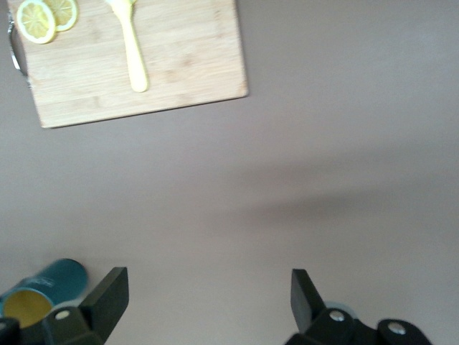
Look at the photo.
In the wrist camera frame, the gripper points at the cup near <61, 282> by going down.
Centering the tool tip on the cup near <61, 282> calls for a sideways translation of 26.0 cm to the left.
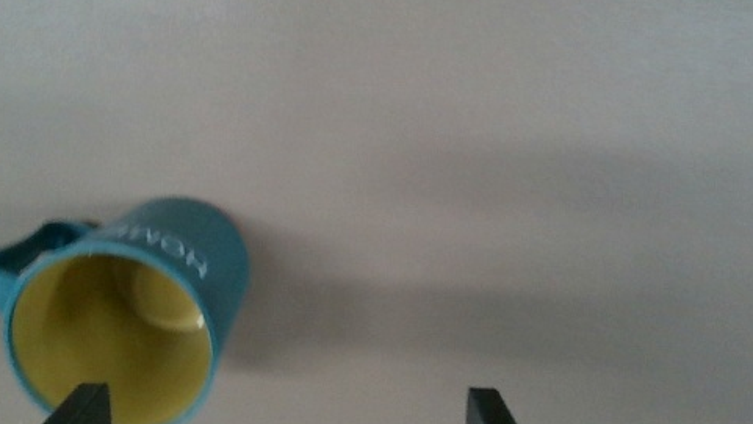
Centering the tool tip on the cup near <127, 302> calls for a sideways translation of 9.9 cm to the left.
